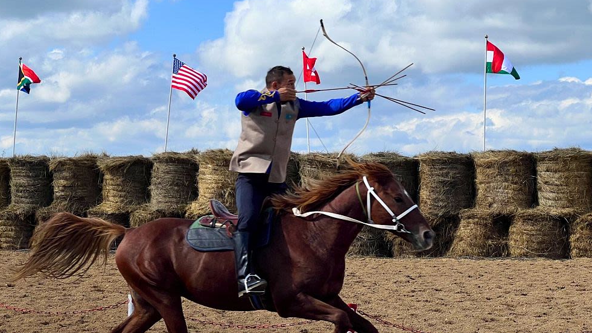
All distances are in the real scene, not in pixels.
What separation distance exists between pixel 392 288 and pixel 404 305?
1.11m

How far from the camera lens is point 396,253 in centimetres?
1306

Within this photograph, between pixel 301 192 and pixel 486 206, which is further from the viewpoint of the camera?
pixel 486 206

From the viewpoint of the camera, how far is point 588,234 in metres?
12.2

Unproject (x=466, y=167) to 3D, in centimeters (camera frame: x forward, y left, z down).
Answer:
(1283, -305, 2)

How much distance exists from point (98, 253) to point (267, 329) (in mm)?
2178

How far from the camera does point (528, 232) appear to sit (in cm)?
1239

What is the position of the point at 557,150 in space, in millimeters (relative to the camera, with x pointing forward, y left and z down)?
(12322, -4505, -276)

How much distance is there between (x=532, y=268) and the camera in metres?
11.4

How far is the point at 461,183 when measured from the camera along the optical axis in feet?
42.0

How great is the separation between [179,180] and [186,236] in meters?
8.03

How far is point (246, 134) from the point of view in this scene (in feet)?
18.0

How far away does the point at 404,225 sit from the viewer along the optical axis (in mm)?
5110

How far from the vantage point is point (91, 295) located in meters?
9.55

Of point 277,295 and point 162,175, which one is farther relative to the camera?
point 162,175

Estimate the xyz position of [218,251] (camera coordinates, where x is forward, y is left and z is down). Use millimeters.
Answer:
(5449, 589, 646)

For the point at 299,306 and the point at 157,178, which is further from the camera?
the point at 157,178

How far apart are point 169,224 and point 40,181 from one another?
976 cm

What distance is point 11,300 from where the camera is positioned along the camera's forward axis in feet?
30.0

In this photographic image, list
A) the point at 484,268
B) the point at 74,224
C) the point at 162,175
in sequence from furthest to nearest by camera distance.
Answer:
the point at 162,175 > the point at 484,268 > the point at 74,224

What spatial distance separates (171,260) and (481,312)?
4.22 metres

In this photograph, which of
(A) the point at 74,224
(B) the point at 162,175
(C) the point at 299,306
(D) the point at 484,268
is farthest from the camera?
(B) the point at 162,175

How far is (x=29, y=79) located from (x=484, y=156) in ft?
38.7
